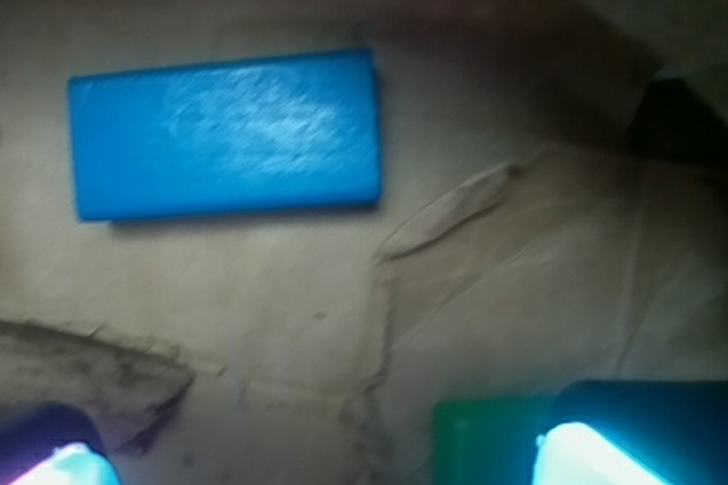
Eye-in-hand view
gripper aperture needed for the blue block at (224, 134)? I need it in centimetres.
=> Roughly 2.9 cm
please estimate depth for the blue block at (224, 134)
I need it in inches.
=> Roughly 4.3 in
